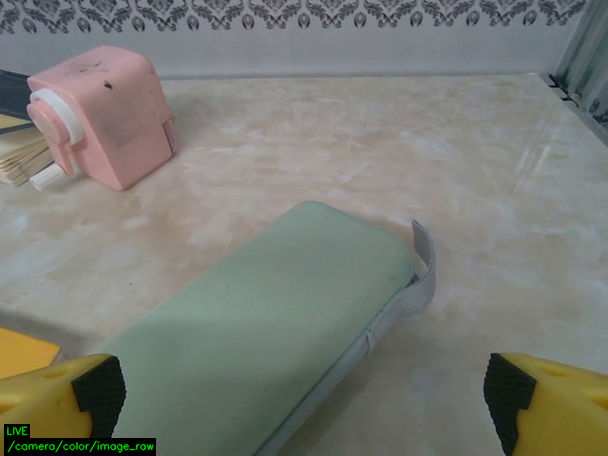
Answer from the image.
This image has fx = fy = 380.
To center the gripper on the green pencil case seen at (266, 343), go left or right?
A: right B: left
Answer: B
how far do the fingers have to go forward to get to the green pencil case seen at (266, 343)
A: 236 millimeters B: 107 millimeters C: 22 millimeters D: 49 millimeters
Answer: D
